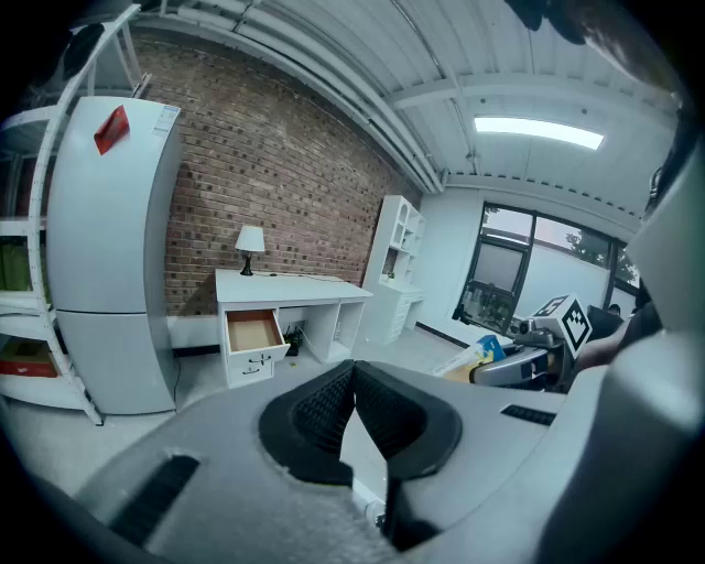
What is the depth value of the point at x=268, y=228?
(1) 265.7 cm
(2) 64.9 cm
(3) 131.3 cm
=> 3
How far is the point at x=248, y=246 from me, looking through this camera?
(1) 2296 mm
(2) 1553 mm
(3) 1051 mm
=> 3
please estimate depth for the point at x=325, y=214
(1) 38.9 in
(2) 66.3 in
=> 2
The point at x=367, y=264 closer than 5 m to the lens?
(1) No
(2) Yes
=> 2
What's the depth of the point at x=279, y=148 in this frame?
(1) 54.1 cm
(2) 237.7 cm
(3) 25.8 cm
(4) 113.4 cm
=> 4
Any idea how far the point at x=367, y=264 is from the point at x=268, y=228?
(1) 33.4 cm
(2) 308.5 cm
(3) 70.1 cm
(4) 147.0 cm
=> 4
